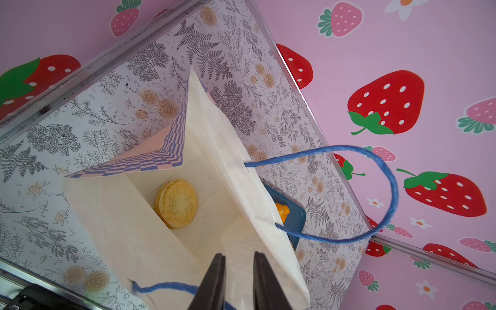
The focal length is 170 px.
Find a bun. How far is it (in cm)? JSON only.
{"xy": [176, 203], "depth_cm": 34.2}
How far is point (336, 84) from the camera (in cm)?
49.4
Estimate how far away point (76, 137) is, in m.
0.316
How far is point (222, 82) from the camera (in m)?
0.442
